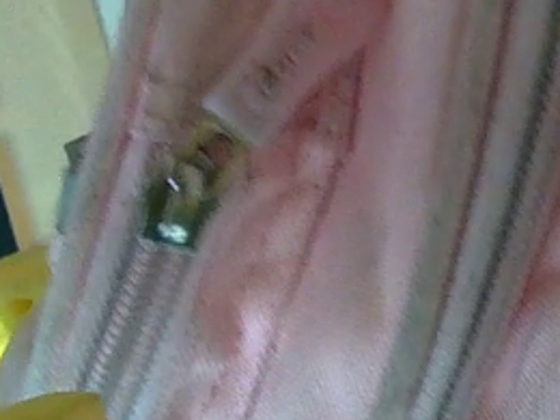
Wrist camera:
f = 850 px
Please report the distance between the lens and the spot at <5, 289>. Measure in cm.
~23.5 cm

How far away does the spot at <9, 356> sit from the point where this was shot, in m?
~0.232 m

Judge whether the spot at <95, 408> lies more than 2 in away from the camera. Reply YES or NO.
YES

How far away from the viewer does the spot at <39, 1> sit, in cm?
~82.8 cm

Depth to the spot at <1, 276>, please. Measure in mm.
~237 mm

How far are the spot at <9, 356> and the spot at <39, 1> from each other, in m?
~0.659 m

